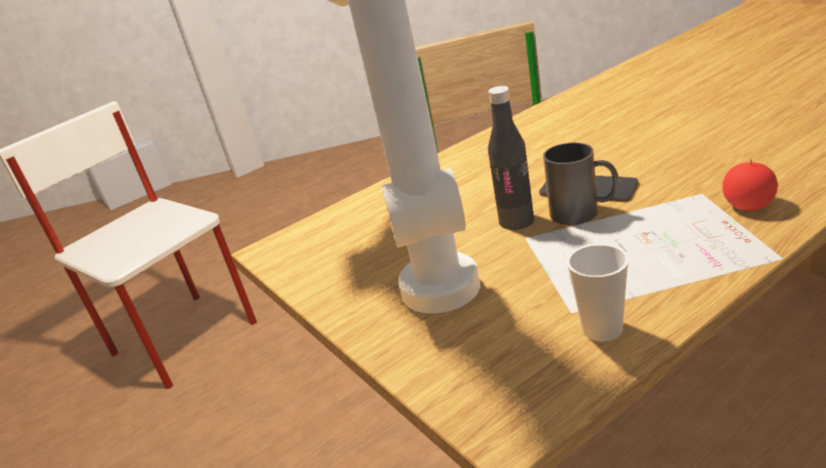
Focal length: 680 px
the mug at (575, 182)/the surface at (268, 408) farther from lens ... the surface at (268, 408)
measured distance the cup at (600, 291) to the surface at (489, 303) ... 0.199 m
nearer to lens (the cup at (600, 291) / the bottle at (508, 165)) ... the cup
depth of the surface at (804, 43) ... 1.577 m
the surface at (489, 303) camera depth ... 0.955 m
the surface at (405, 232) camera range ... 0.899 m
